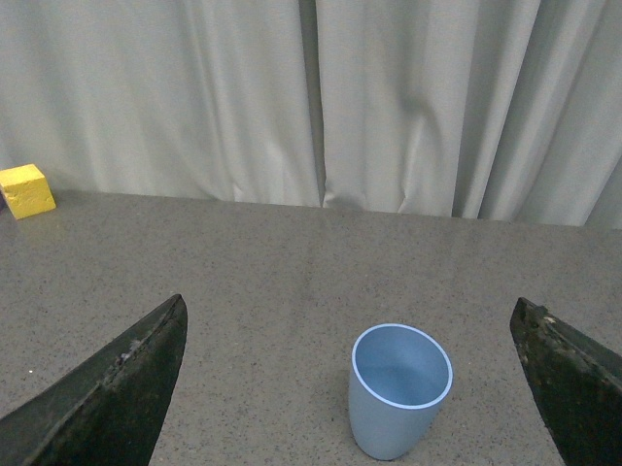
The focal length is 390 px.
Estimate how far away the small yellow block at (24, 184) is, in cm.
63.5
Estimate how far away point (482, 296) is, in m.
0.532
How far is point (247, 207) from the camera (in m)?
0.703
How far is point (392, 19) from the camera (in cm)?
54.1
